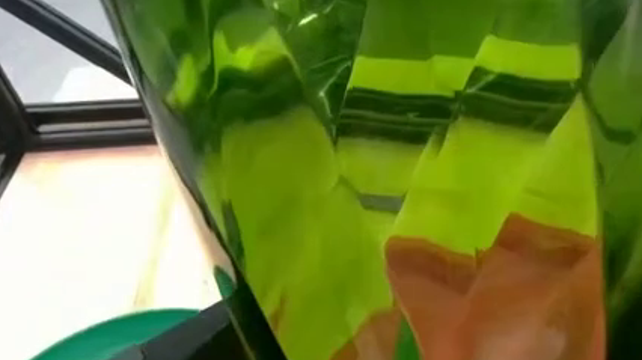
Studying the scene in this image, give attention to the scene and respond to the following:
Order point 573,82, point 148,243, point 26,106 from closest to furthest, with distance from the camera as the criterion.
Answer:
point 573,82 → point 148,243 → point 26,106

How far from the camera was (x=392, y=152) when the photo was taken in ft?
0.204

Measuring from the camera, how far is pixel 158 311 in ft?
1.297

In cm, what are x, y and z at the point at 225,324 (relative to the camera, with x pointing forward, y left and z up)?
(8.5, 1.6, -2.5)

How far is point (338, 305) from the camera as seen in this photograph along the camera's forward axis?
6.9 centimetres

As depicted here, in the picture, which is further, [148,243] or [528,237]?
[148,243]

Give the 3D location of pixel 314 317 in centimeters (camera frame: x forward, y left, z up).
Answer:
(7.1, 0.1, -2.0)

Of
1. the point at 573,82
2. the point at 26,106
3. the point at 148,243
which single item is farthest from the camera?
the point at 26,106

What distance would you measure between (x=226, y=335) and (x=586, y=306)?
57 mm

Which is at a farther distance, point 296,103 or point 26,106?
point 26,106

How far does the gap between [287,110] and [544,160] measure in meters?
0.033

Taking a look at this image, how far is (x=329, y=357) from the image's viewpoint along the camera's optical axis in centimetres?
7.3

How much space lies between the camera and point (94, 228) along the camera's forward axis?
51.6 cm

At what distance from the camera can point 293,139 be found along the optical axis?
0.208 feet

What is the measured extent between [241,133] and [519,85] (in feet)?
0.113

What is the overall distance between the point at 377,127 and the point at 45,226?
21.34 inches

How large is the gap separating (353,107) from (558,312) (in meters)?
0.040

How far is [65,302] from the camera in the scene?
45.1 cm

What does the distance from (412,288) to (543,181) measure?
2.3cm

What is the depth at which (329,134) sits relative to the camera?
63 mm

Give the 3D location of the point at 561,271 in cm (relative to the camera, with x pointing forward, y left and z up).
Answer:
(6.2, -3.2, -1.2)

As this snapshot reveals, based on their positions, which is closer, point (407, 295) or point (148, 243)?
point (407, 295)

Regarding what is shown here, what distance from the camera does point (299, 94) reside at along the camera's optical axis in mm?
62
